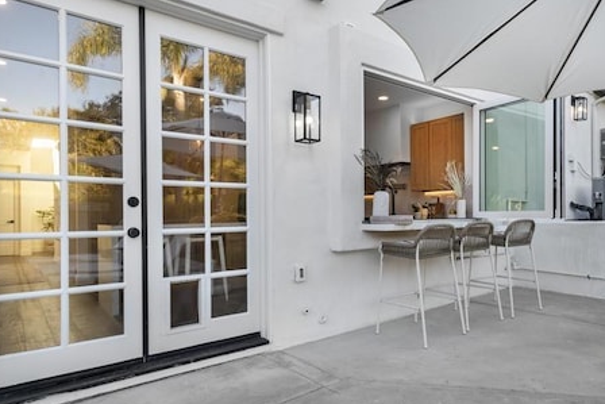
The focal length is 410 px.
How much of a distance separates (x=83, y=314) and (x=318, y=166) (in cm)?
204

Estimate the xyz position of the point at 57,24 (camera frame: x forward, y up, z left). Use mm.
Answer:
(2769, 1116, 1525)

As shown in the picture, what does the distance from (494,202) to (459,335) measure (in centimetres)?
265

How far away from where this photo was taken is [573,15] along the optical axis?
7.50ft

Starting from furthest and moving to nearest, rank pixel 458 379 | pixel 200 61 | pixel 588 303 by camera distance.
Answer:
1. pixel 588 303
2. pixel 200 61
3. pixel 458 379

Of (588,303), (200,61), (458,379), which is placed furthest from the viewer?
(588,303)

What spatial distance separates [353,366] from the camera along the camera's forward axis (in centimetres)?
292

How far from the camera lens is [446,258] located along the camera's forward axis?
481 centimetres

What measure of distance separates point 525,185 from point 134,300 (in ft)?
16.6

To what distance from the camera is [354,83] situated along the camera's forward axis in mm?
3774

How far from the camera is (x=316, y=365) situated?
2.98 m

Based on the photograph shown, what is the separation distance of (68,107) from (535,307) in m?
4.83

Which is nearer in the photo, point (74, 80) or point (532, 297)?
point (74, 80)

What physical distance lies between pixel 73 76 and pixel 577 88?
3.47 metres

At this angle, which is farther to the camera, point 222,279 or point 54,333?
point 222,279

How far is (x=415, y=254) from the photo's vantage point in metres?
3.41

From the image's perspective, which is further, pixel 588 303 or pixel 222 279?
pixel 588 303

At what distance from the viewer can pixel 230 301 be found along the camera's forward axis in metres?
3.33

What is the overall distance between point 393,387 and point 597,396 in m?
1.22

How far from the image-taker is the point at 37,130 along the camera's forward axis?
2.72 m

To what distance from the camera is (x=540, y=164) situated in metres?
5.38

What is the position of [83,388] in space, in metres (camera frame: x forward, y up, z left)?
(2.67, -1.14, 1.33)

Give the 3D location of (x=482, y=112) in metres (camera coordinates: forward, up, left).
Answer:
(5.44, 1.25, -2.54)
